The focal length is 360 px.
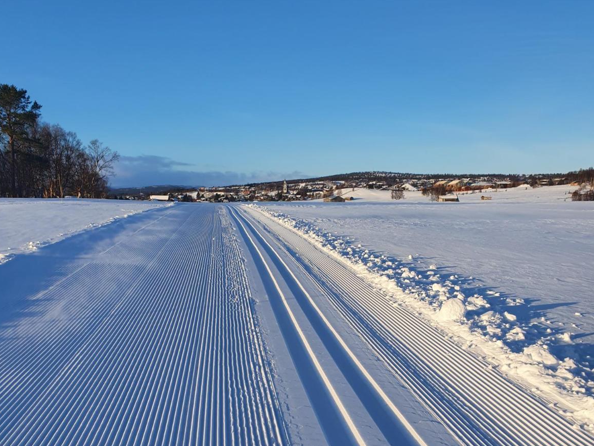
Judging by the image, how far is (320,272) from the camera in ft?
28.9

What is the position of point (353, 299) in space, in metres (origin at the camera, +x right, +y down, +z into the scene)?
(1.05, 1.42, 6.77)

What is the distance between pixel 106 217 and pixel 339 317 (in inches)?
768

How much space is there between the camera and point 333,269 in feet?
30.3

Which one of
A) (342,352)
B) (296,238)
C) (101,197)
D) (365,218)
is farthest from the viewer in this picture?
(101,197)

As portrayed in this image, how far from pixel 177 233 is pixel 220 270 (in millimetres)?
7729

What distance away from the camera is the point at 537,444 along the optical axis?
304cm

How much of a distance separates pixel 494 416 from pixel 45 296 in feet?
24.1

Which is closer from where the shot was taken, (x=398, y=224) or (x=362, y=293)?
(x=362, y=293)

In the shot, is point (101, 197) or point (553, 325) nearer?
point (553, 325)

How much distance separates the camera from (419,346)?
4.85 metres

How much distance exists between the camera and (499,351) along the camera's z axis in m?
4.66

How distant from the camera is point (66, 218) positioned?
63.9 feet

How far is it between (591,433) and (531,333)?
224 centimetres

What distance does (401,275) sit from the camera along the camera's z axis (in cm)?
842

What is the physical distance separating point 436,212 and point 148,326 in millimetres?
34173

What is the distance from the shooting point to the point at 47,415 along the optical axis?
3295 mm

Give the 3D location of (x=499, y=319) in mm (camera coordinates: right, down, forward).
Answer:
(3162, 1502, 5651)

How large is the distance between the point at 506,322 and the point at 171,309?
537cm

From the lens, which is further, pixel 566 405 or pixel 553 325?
pixel 553 325

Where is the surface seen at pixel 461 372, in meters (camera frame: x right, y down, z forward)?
(1.90, 1.73, 4.20)

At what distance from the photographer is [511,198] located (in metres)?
62.3

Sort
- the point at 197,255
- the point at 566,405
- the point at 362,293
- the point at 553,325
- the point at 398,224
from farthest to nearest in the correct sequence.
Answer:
the point at 398,224 > the point at 197,255 > the point at 362,293 > the point at 553,325 > the point at 566,405
